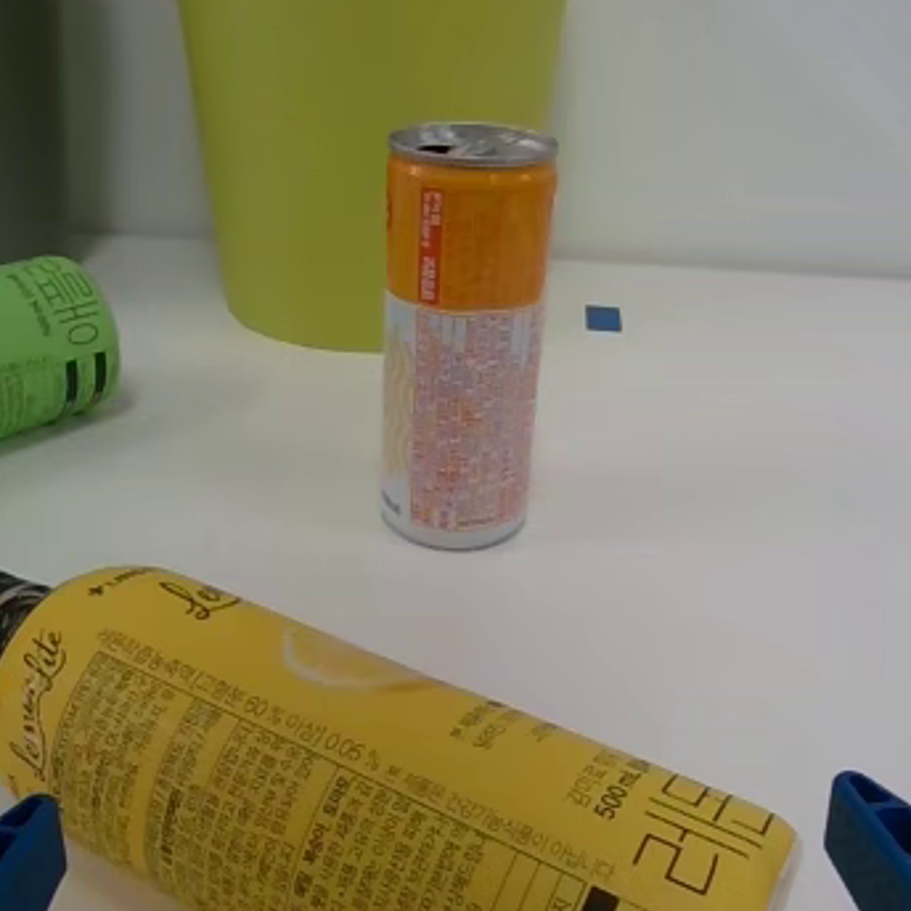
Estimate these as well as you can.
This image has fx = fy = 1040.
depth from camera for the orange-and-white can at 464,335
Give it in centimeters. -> 31.7 centimeters.
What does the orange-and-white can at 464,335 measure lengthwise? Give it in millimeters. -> 138 millimeters end to end.
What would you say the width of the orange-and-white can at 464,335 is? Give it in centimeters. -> I'd put it at 5.0 centimeters.
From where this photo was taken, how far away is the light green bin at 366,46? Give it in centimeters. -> Close to 42.7 centimeters.
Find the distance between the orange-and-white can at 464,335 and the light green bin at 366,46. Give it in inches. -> approx 7.1 inches
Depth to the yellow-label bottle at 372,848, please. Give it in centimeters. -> It's about 18.0 centimeters away.
